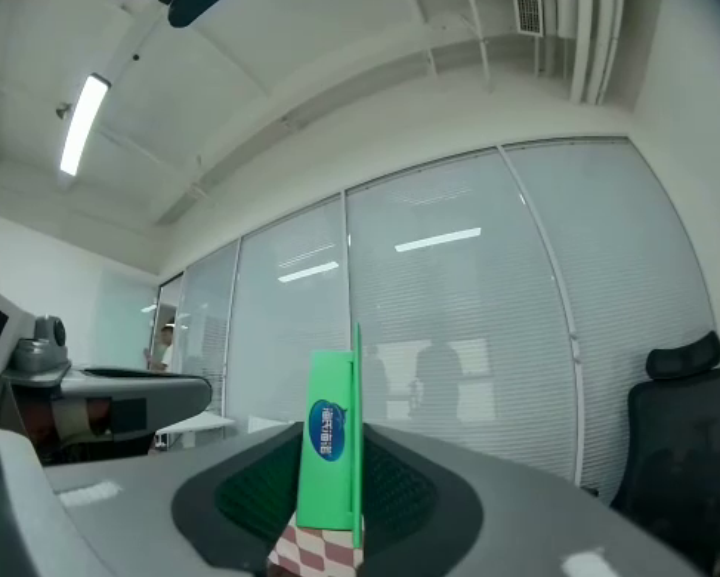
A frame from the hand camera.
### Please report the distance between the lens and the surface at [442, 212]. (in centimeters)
The surface at [442, 212] sits about 117.6 cm away.

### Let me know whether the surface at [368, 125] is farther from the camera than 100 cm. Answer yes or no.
Yes

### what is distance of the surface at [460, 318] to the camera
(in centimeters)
Looks like 97.0 cm.

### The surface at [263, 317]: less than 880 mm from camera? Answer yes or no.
No

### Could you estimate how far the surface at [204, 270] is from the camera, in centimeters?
Roughly 201.6 cm.

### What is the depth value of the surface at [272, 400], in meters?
It's roughly 1.209 m from the lens.

